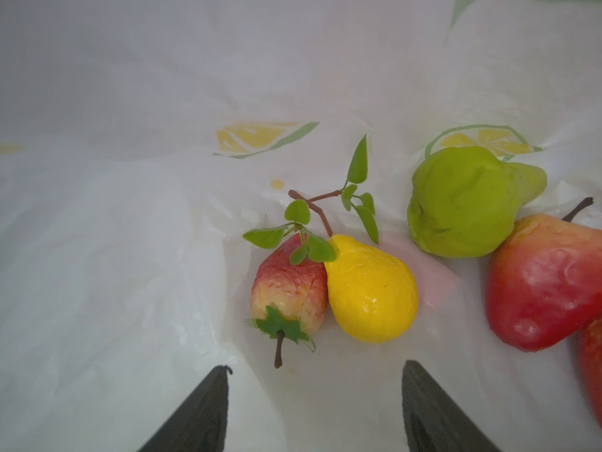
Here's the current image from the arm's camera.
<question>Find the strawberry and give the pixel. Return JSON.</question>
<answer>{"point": [288, 285]}</answer>
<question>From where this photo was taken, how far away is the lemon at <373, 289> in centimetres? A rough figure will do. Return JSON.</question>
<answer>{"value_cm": 15}</answer>
